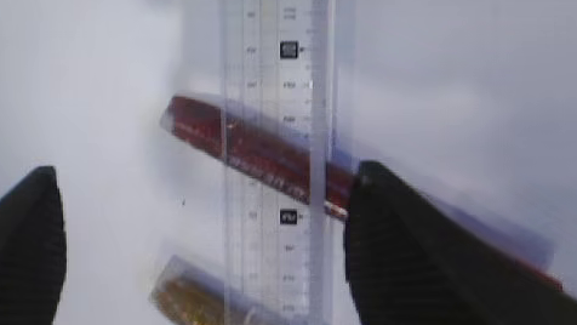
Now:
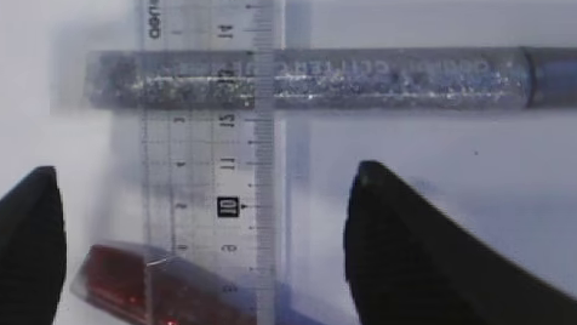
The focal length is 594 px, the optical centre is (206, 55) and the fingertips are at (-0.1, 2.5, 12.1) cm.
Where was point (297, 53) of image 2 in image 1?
out of view
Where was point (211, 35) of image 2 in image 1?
out of view
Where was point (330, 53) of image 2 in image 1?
out of view
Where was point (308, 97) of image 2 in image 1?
out of view
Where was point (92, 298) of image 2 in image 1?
[176, 131]
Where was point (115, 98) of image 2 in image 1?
out of view
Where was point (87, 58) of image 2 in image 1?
out of view
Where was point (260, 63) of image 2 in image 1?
out of view
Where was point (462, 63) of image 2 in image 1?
out of view
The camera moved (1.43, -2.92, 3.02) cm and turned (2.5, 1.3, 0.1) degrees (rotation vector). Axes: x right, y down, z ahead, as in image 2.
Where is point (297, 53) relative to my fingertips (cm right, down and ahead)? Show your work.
In image 1: out of view, so can't triangulate
Estimated depth ≈ 13.4 cm
Right of the camera = (x - centre x) * depth / focal length = (297 - 206) * 13.4 / 594 = 2.1 cm
Down from the camera = (y - centre y) * depth / focal length = (53 - 55) * 13.4 / 594 = 0.0 cm
Offset = (right, down, depth) - fingertips = (2.1, 0.0, 13.4) - (-0.1, 2.5, 12.1) = (2.2, -2.5, 1.3) cm
Would closing now pinch that exact spot? no
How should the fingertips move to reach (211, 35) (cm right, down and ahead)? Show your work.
In image 1: out of view, so can't triangulate
Estimated depth ≈ 13.1 cm
Right of the camera = (x - centre x) * depth / focal length = (211 - 206) * 13.1 / 594 = 0.1 cm
Down from the camera = (y - centre y) * depth / focal length = (35 - 55) * 13.1 / 594 = -0.4 cm
Offset = (right, down, depth) - fingertips = (0.1, -0.4, 13.1) - (-0.1, 2.5, 12.1) = (0.2, -2.9, 1.0) cm
Would closing now pinch that exact spot? no
